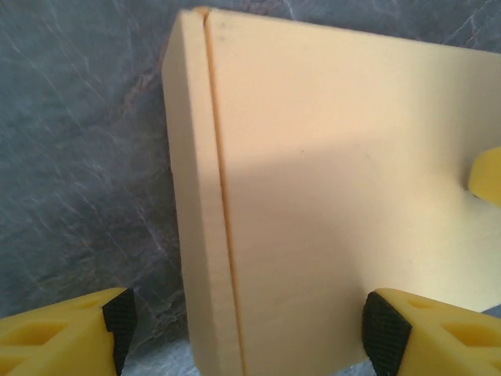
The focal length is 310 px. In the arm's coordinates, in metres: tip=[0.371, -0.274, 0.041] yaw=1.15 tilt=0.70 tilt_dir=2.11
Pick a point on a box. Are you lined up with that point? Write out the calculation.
Box: at (329, 196)
Going straight down, the gripper lands at: (250, 302)
Error right in the image ≈ 0.020 m
Error up in the image ≈ 0.031 m
Image right, in the arm's axes = (cos(yaw), sin(yaw)) = (cos(1.15), sin(1.15)) = (0.408, 0.913)
Image up, in the arm's axes = (-sin(yaw), cos(yaw)) = (-0.913, 0.408)
Move = error right · image right + error up · image up = 0.020 · (0.408, 0.913) + 0.031 · (-0.913, 0.408) = (-0.020, 0.031) m
New position = tip + move = (0.371, -0.274) + (-0.020, 0.031) = (0.351, -0.243) m
Length of the move = √((-0.020)² + 0.031²) = 0.037 m
Lined up (within 0.02 m)? 0.037 ≥ 0.02, so no
